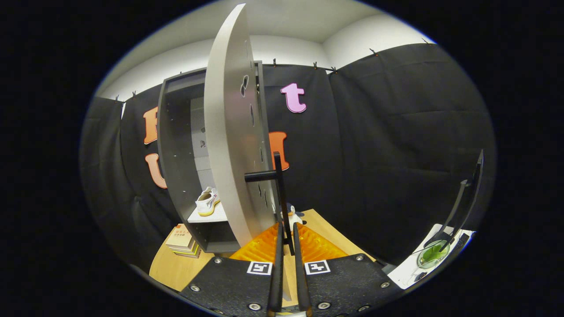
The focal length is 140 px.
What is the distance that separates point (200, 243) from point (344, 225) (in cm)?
117.2

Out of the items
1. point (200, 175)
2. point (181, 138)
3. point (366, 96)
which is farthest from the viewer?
point (366, 96)

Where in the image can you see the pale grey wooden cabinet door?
(227,132)

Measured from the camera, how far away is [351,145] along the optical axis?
981 millimetres

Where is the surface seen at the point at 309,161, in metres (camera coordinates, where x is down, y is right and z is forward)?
(-0.023, 0.166, 0.988)

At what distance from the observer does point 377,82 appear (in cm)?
62.7

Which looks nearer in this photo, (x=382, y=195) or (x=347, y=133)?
(x=382, y=195)

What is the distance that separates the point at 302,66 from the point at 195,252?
1.563m

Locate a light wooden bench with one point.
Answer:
(176, 267)

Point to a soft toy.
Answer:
(292,213)

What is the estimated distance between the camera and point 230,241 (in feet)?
1.662

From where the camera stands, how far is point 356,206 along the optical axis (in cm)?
101.3

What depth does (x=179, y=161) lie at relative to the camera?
17.47 inches

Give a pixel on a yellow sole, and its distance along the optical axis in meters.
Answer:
(205, 214), 0.413 meters

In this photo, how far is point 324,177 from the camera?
1.028 metres

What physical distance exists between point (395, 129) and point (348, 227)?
1.008 meters

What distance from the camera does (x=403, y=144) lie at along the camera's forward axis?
0.604 meters

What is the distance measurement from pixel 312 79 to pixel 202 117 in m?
0.859

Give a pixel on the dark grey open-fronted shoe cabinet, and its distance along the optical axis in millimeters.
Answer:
(176, 145), 422 millimeters

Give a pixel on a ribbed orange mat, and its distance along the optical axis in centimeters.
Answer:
(260,246), 9.6 centimeters

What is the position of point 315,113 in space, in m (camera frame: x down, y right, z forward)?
(-0.419, 0.210, 0.961)

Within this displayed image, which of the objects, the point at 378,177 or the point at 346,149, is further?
the point at 346,149

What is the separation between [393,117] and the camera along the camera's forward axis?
626mm
